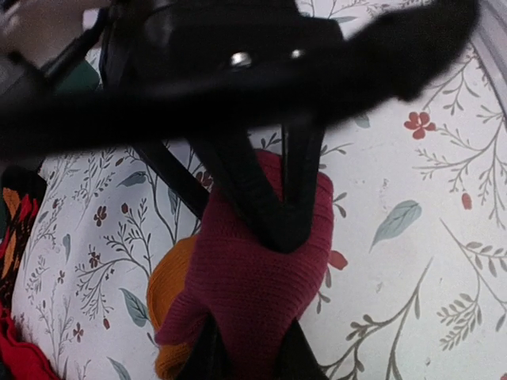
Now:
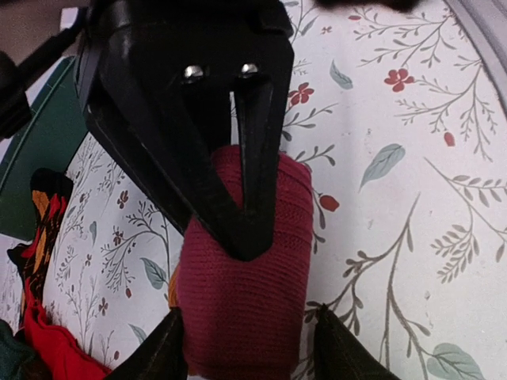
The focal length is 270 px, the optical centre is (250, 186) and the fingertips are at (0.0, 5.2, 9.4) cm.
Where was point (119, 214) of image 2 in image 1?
[95, 233]
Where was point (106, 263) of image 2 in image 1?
[81, 285]
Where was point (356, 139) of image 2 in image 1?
[371, 190]
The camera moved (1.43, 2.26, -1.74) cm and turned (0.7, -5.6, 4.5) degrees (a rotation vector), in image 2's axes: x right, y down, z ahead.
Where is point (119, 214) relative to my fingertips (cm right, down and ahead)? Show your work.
Same point in image 1: (95, 233)
Lens distortion: too large to triangulate
Estimated depth ≈ 21.0 cm
Right of the camera ≈ -11.2 cm
Down from the camera ≈ 2.5 cm
From the fingertips = (right, down, depth) − fingertips = (-11.2, 2.5, 21.0) − (0.0, 5.2, 9.4) = (-11.2, -2.7, 11.6) cm
Between the fingers? no
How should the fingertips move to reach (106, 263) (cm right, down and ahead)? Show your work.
Same point in image 1: (81, 285)
Lens distortion: too large to triangulate
Estimated depth ≈ 19.4 cm
Right of the camera ≈ -11.9 cm
Down from the camera ≈ 6.3 cm
From the fingertips = (right, down, depth) − fingertips = (-11.9, 6.3, 19.4) − (0.0, 5.2, 9.4) = (-11.9, 1.1, 10.0) cm
Between the fingers? no
